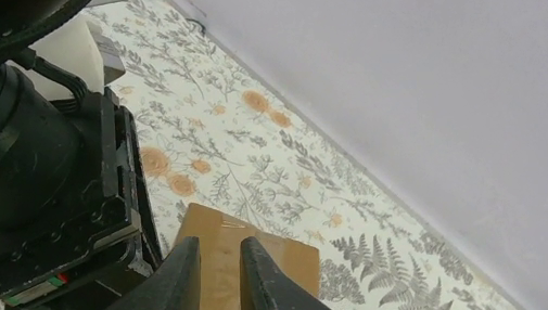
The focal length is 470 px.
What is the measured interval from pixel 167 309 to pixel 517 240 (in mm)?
598

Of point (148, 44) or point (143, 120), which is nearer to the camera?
point (143, 120)

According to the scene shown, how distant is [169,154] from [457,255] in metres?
0.38

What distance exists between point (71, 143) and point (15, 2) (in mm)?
67

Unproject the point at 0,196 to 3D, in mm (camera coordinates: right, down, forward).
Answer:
(-104, 16, 166)

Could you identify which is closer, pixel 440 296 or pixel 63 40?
pixel 63 40

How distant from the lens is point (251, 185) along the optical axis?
0.52 meters

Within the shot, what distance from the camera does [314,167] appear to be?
595mm

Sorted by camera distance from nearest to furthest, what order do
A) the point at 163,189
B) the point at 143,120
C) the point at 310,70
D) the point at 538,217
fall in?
the point at 163,189 < the point at 143,120 < the point at 538,217 < the point at 310,70

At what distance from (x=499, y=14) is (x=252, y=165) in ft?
0.98

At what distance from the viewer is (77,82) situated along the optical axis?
21.4 centimetres

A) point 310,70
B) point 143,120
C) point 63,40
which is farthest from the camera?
point 310,70

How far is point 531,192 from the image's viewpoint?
22.13 inches

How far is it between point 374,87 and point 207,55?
0.23m

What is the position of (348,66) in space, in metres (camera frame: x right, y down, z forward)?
(0.093, -0.113, 0.628)

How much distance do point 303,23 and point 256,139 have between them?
0.580ft

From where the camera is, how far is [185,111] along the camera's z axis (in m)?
0.56

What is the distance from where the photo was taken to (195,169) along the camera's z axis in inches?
19.56

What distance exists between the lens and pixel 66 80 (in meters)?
0.21

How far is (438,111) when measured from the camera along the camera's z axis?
58.6 centimetres

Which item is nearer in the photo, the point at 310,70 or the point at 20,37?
the point at 20,37

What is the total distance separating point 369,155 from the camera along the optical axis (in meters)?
0.66

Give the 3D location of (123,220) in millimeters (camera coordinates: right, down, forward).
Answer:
(-58, 25, 174)
